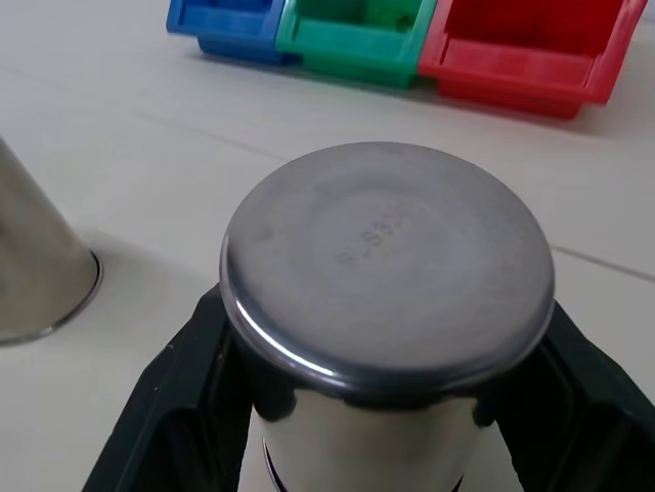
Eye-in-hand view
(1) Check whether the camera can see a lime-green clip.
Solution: Nope.
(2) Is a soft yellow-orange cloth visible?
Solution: Nope.
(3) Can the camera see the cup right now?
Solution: Yep.
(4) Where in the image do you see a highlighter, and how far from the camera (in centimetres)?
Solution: No highlighter visible.
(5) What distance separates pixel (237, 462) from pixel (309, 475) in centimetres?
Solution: 1.5cm.
